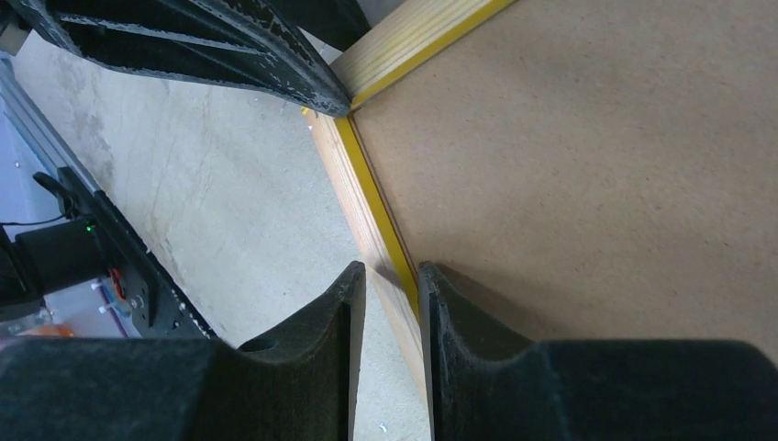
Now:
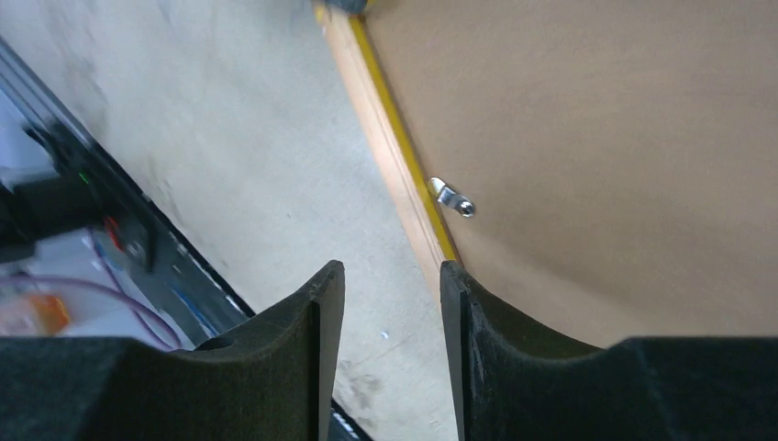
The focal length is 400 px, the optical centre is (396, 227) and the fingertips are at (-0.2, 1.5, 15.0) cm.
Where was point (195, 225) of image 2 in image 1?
[195, 286]
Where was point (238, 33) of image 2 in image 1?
[233, 110]
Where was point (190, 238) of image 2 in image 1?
[191, 298]
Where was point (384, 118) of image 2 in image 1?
[372, 220]
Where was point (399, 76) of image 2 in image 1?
[389, 176]
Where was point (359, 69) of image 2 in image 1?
[346, 169]
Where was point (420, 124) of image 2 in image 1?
[412, 228]
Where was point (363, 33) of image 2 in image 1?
[352, 131]
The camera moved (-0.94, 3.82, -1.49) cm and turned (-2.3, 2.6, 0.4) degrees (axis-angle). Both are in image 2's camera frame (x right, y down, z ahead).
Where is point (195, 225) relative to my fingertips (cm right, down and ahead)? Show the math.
Same point in image 1: (195, 286)
Lens distortion: small
With the camera's turn undone = (195, 286) rotated by (2.3, -2.6, -0.4) degrees = (173, 272)
Parallax in y = 272 - 225 = 47 px
Pixels from centre = 272 - 227 = 45 px
Depth = (focal length * move down - pixels from centre * move ahead) / parallax = (400 * 3.82 - 45 * (-1.49)) / 47 = (1528 - (-67.05)) / 47 = 1595.05 / 47 = 33.9 cm
Right of the camera = (x - centre x) * depth / focal length = (195 - 396) * 33.9 / 400 = -17.0 cm
Down from the camera = (y - centre y) * depth / focal length = (225 - 227) * 33.9 / 400 = -0.2 cm
From the fingertips = (right, down, depth) - fingertips = (-17.0, -0.2, 33.9) - (-0.2, 1.5, 15.0) = (-16.8, -1.7, 18.9) cm
If I closed now, would that point be between the fingertips? no
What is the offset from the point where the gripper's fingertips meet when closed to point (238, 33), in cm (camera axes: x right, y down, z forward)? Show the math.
Same point in image 1: (233, 110)
Lens distortion: small
With the camera's turn undone = (233, 110) rotated by (2.3, -2.6, -0.4) degrees = (208, 91)
Parallax in y = 91 - 33 = 58 px
Pixels from centre = 91 - 227 = -136 px
Depth = (focal length * move down - pixels from centre * move ahead) / parallax = (400 * 3.82 - (-136) * (-1.49)) / 58 = (1528 - 202.64) / 58 = 1325.36 / 58 = 22.9 cm
Right of the camera = (x - centre x) * depth / focal length = (238 - 396) * 22.9 / 400 = -9.0 cm
Down from the camera = (y - centre y) * depth / focal length = (33 - 227) * 22.9 / 400 = -11.1 cm
From the fingertips = (right, down, depth) - fingertips = (-9.0, -11.1, 22.9) - (-0.2, 1.5, 15.0) = (-8.8, -12.6, 7.9) cm
If I closed now, would that point be between the fingertips? no
